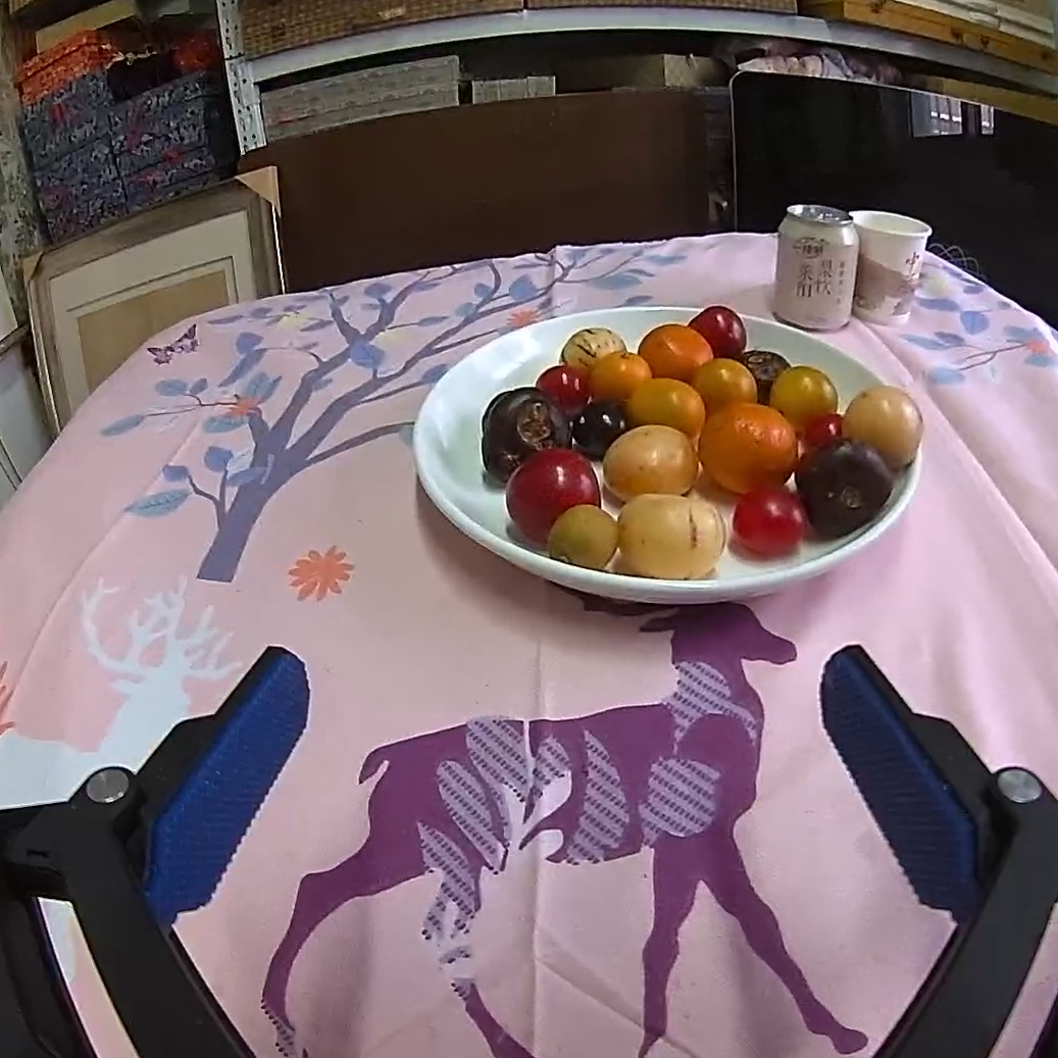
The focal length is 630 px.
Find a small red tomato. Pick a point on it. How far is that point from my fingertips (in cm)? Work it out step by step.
Where the fingertips would meet: at (561, 644), depth ≈ 13.1 cm
Small red tomato: at (552, 482), depth ≈ 25.4 cm
Ahead = object depth - fingertip depth = 25.4 - 13.1 = 12.3 cm
Right of the fingertips ≈ -0.4 cm
Down from the fingertips ≈ -3.4 cm
Distance = √(ahead² + right² + down²) = √(12.3² + (-0.4)² + (-3.4)²) = 12.8 cm
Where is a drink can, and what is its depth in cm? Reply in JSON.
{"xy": [818, 242], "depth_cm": 41.2}
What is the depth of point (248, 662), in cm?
23.5
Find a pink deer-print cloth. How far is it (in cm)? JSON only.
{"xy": [569, 854], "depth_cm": 17.2}
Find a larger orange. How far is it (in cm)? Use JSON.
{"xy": [745, 449], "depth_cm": 26.9}
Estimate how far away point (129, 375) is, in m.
0.481
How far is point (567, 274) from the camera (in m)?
0.554
